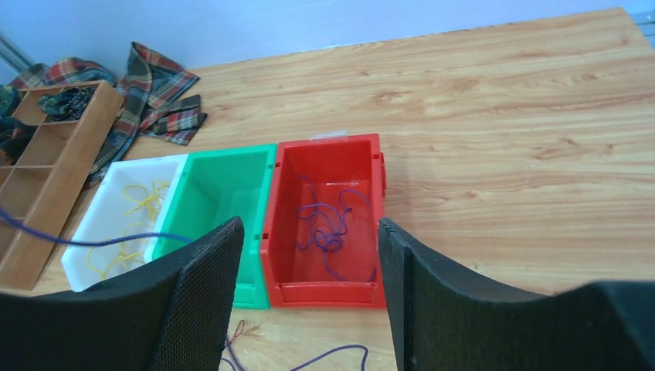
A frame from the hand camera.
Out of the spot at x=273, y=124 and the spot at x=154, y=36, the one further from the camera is the spot at x=154, y=36.
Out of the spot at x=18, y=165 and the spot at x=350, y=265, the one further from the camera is the spot at x=18, y=165.
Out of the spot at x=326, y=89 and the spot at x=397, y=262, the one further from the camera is the spot at x=326, y=89.
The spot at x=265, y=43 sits 63.2 cm from the camera.
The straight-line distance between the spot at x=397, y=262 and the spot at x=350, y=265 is 27.0 cm.
